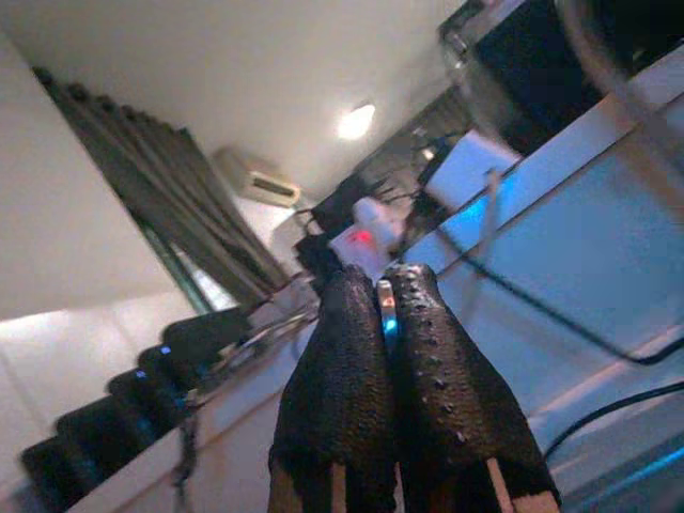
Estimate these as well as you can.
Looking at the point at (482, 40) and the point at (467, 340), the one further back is the point at (482, 40).
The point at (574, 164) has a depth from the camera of fifteen inches.
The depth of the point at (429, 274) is four inches.
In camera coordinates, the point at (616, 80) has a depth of thirteen inches.
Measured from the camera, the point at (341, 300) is three inches away.
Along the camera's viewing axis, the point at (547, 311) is thirteen inches out.
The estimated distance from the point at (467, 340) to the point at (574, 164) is fourteen inches.
